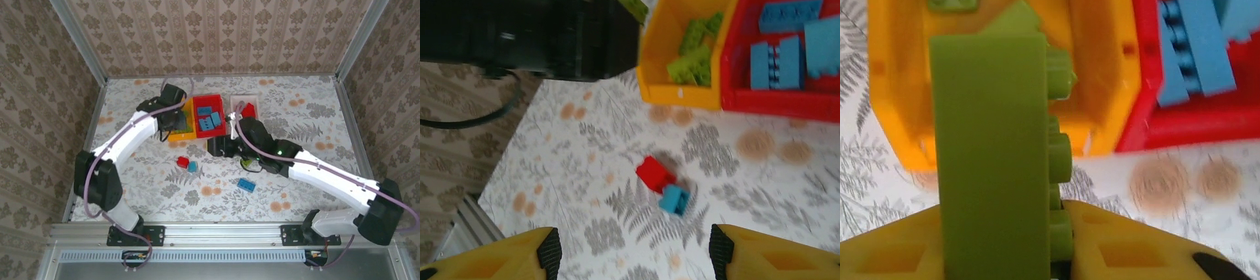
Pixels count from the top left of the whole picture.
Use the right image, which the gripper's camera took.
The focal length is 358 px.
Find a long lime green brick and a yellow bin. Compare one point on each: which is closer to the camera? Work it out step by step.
Long lime green brick: at (993, 170), depth ≈ 6.0 cm
Yellow bin: at (883, 50), depth ≈ 15.8 cm
Depths: 6.0 < 15.8
Closer: long lime green brick
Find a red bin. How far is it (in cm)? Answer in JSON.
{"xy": [1142, 99], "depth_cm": 16.9}
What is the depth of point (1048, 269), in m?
0.062
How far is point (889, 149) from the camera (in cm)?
23.1
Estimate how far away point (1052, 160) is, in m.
0.065
